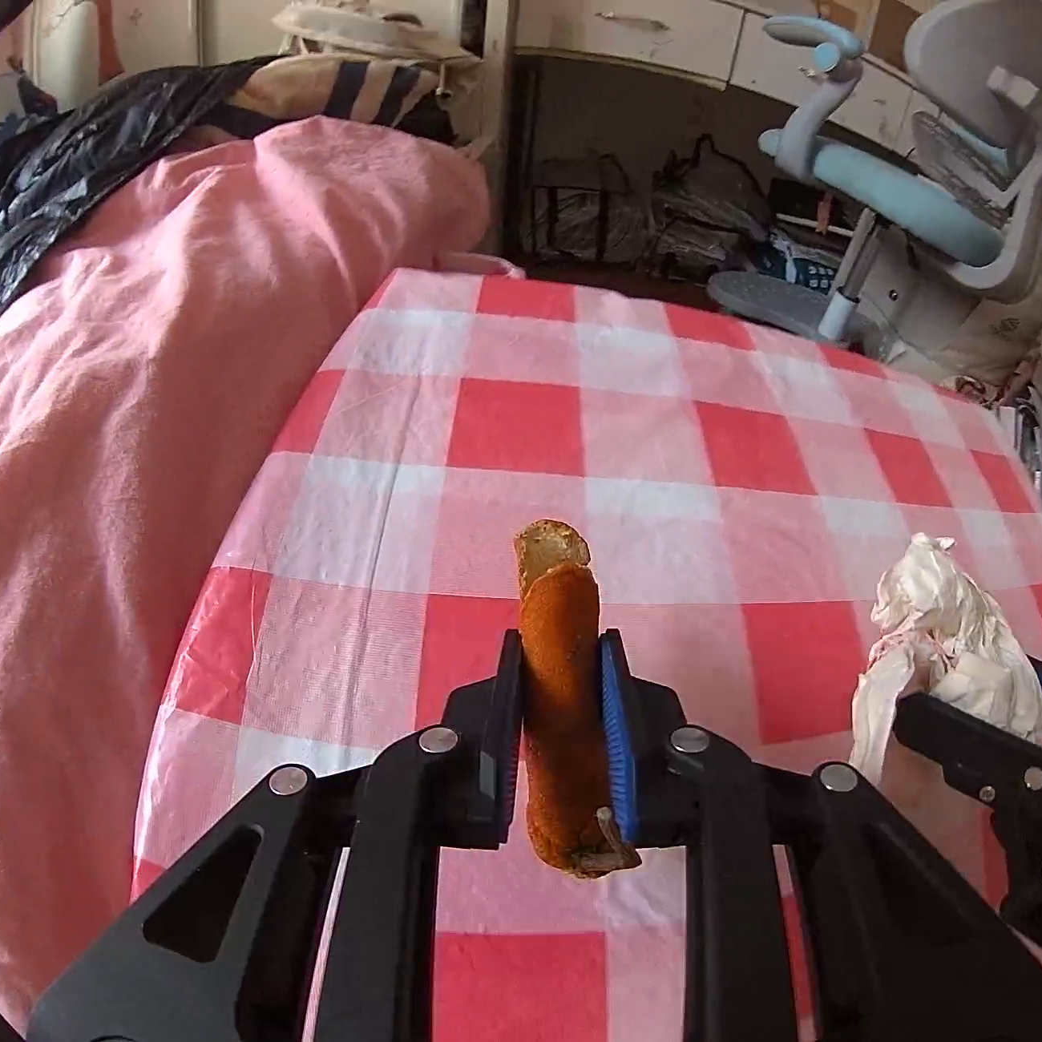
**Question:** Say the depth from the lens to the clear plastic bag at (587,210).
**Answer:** around 107.2 cm

